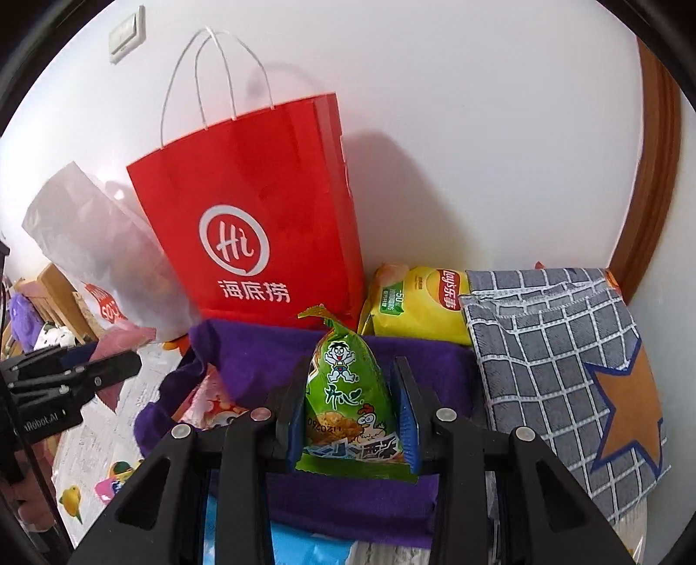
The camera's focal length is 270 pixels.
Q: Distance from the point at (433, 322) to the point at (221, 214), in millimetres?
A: About 253mm
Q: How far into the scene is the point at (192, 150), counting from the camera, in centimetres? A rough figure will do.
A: About 18cm
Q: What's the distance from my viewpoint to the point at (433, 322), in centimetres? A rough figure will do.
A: About 30cm
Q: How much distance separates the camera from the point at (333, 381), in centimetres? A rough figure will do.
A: About 9cm
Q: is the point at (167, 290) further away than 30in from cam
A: No
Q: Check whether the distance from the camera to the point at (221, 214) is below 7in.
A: No
